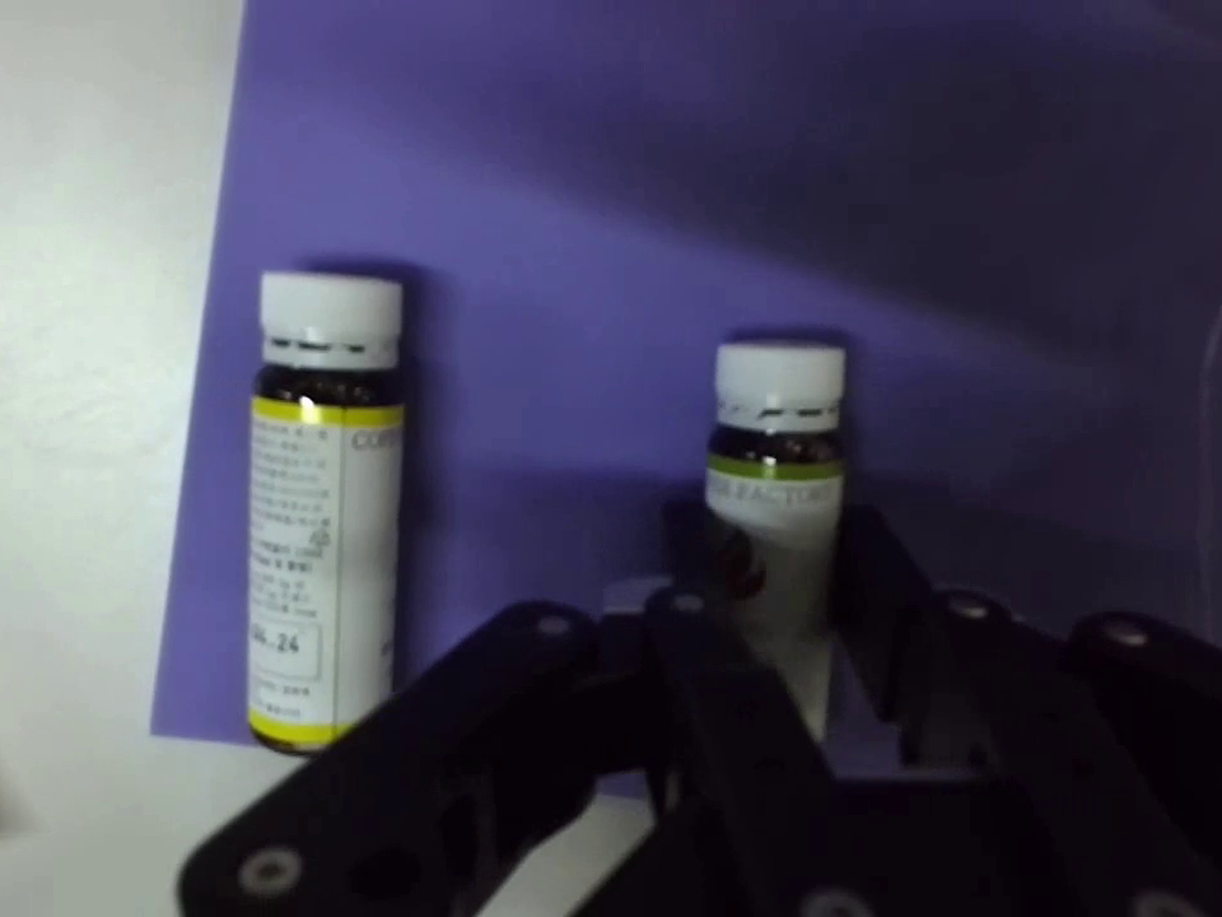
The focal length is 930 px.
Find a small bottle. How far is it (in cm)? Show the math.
Pixel: (323, 533)
Edge pixels: (251, 511), (397, 516)
Apparent span = sqrt((397 - 251)**2 + (516 - 511)**2) = 146 px
Physical span ~ 2.3 cm
Depth = focal length * physical span / apparent span = 930 * 2.3 / 146 = 14.7 cm
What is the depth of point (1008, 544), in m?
0.19
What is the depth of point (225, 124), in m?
0.16
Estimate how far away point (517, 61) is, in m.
0.16
